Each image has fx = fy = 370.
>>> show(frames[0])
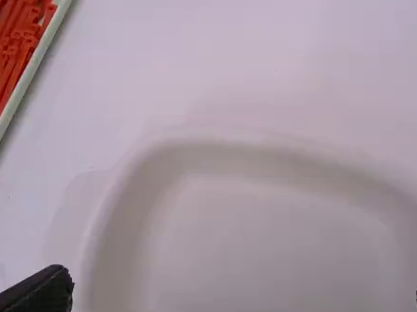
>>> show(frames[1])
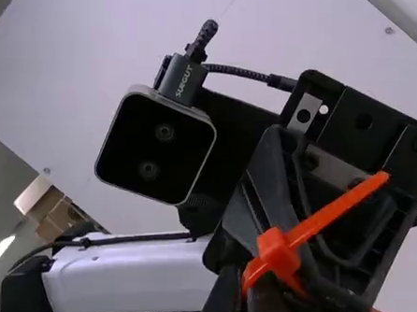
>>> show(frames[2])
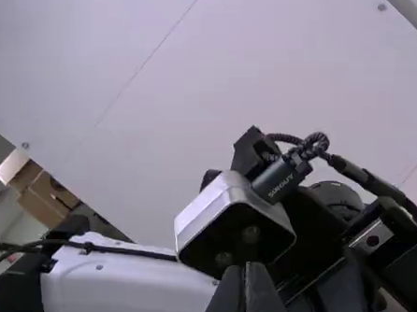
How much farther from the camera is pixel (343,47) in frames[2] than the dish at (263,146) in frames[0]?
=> 54 cm
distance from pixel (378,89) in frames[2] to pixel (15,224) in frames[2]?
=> approximately 474 cm
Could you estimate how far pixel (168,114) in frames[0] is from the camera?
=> approximately 27 cm
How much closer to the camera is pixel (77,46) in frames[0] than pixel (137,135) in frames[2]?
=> 51 cm
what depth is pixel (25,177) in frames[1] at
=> approximately 387 cm
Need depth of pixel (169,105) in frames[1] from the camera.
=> approximately 15 cm
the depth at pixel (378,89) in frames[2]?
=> approximately 75 cm
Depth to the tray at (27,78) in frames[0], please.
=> approximately 29 cm
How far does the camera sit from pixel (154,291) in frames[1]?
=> approximately 29 cm
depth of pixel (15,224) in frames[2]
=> approximately 457 cm
